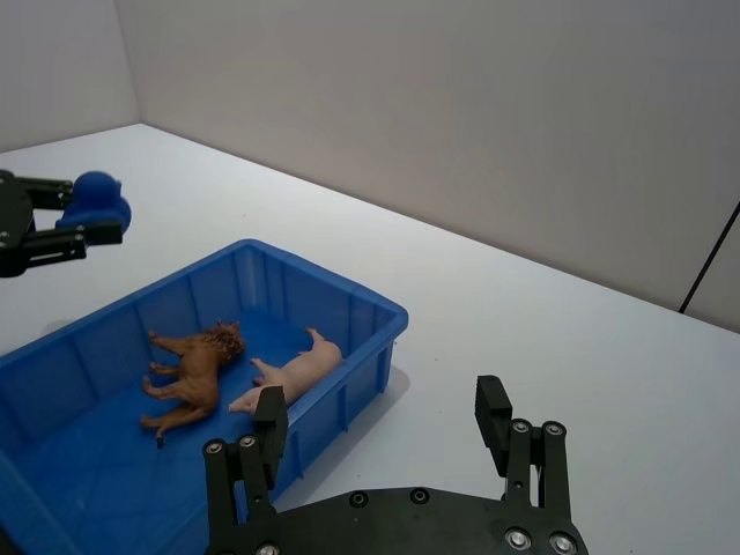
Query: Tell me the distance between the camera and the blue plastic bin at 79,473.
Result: 295 millimetres
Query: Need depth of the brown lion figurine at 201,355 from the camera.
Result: 347 millimetres
